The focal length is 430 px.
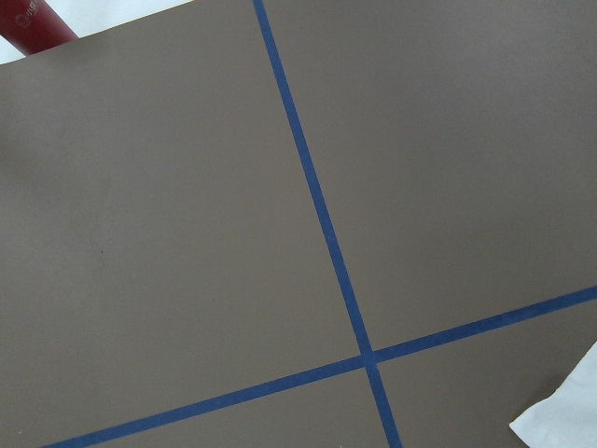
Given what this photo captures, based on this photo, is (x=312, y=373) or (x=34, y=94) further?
(x=34, y=94)

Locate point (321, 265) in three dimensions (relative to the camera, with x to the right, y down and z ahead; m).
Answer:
(0.020, 0.035, 0.385)

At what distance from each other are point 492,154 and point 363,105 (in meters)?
0.126

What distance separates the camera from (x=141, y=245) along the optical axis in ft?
1.332

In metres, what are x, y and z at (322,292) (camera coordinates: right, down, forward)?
(0.020, 0.058, 0.379)

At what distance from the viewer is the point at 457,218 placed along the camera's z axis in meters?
0.381

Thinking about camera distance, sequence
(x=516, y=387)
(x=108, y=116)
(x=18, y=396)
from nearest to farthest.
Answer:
(x=516, y=387), (x=18, y=396), (x=108, y=116)

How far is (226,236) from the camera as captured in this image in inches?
15.74

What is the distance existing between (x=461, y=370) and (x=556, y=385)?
74 millimetres

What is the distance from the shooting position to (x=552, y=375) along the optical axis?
346mm

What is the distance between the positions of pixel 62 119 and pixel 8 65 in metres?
0.098

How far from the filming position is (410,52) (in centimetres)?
42.2

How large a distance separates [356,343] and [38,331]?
29.0 centimetres

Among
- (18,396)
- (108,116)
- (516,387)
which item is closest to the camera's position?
(516,387)

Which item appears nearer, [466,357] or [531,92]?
[466,357]

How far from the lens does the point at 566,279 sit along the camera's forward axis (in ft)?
1.183

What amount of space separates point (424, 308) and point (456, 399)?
75 mm

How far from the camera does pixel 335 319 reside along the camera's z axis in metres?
0.373

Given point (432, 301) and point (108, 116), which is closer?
point (432, 301)

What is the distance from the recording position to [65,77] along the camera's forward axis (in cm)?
45.7

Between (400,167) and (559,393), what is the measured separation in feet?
0.735

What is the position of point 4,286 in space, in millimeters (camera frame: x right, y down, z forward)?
(-281, 57, 411)

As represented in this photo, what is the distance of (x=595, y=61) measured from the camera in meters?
0.400
